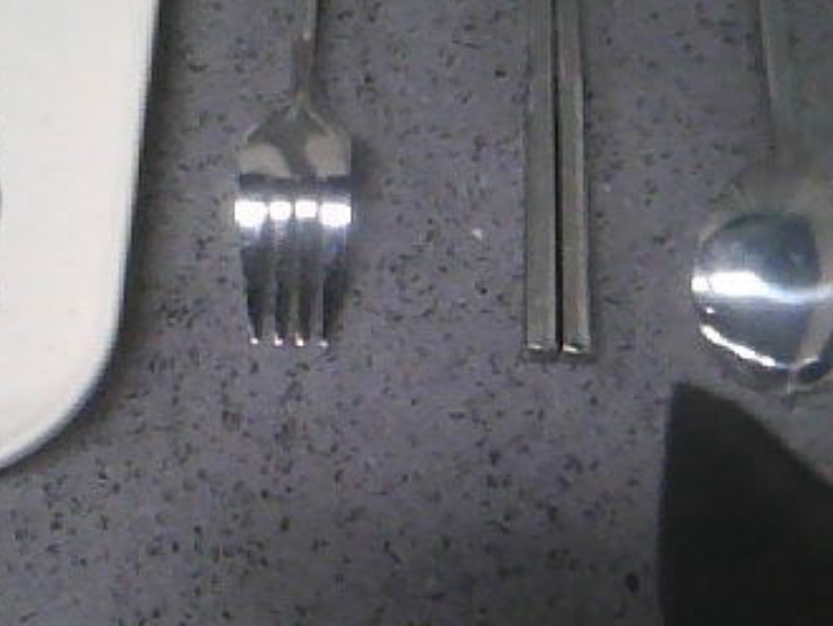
An arrow drawn on the photo from the spoon located at (783, 294) to the fork located at (291, 210) points which way horizontally, left or right?
Answer: left
Starting at the middle of the photo, does the path to the fork located at (291, 210) head towards or away from the right border?
Answer: away from
